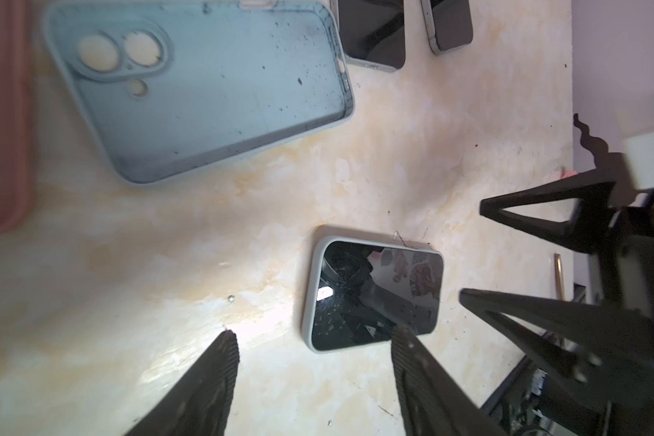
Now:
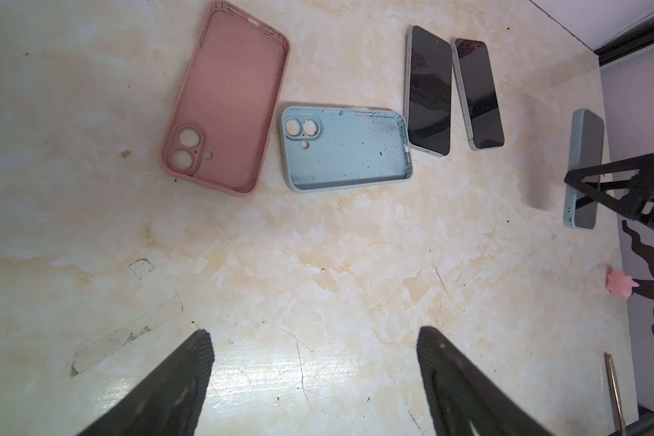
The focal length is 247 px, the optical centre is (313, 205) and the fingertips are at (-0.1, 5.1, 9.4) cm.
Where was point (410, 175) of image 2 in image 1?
[352, 109]
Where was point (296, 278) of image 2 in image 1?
[183, 331]
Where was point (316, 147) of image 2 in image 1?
[166, 90]
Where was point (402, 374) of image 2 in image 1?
[367, 373]
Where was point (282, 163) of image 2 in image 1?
[87, 137]
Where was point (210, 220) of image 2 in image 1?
out of view
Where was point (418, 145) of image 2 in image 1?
[359, 58]
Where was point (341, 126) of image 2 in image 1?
[213, 38]
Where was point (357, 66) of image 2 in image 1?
out of view
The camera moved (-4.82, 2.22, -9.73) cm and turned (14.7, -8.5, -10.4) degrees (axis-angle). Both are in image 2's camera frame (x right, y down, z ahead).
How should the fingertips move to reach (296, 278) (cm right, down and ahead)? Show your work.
Same point in image 1: (183, 331)
Lens distortion: small
Without the rotation = (183, 331) rotated by (-14.7, 8.5, 10.4) degrees = (182, 383)
Shift in x = 182 - 296 = -114 px
Pixels from centre = 182 - 313 = -131 px
Depth = (focal length · move right - pixels from centre · move ahead) / shift = (247 · (-4.82) - (-131) · (-9.73)) / (-114) = (-1190.54 - 1274.63) / (-114) = -2465.17 / (-114) = 21.6 cm
Right of the camera ≈ -1.5 cm
Down from the camera ≈ 6.0 cm
From the fingertips = (right, down, depth) - fingertips = (-1.5, 6.0, 21.6) - (-0.1, 5.1, 9.4) = (-1.4, 0.9, 12.2) cm
Between the fingers? no
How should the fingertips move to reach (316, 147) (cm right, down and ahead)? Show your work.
Same point in image 1: (166, 90)
Lens distortion: small
Without the rotation = (166, 90) rotated by (-14.7, 8.5, 10.4) degrees = (236, 147)
Shift in x = 236 - 316 = -80 px
Pixels from centre = 236 - 313 = -77 px
Depth = (focal length · move right - pixels from centre · move ahead) / shift = (247 · (-4.82) - (-77) · (-9.73)) / (-80) = (-1190.54 - 749.21) / (-80) = -1939.75 / (-80) = 24.2 cm
Right of the camera ≈ 0.2 cm
Down from the camera ≈ -5.2 cm
From the fingertips = (right, down, depth) - fingertips = (0.2, -5.2, 24.2) - (-0.1, 5.1, 9.4) = (0.3, -10.3, 14.8) cm
Between the fingers? no
